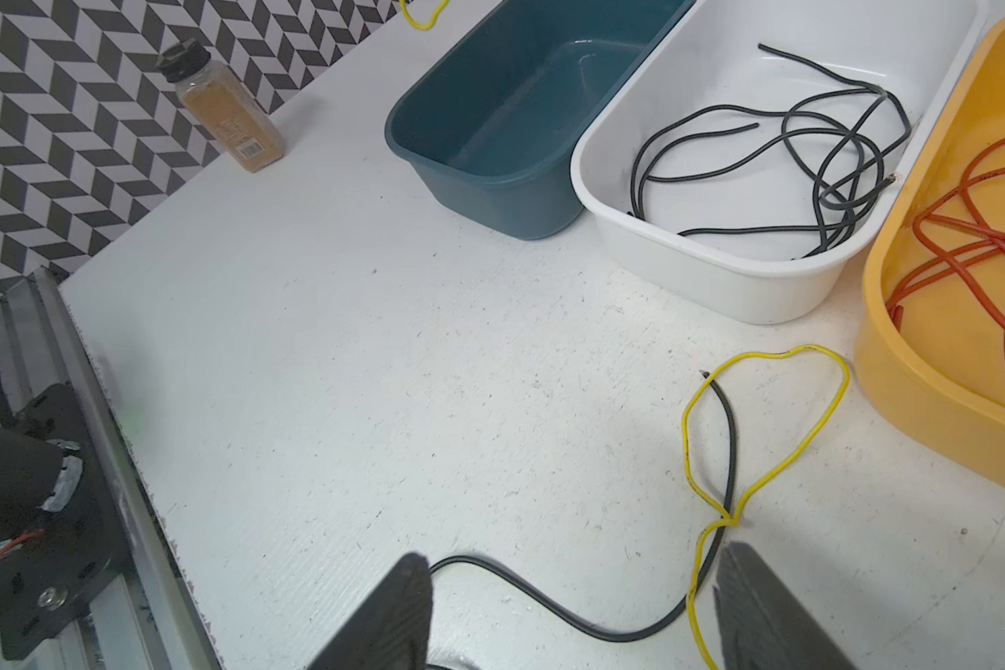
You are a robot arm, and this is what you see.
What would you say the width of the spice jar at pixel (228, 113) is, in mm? around 53 mm
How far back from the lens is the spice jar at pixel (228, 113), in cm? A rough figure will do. around 44 cm
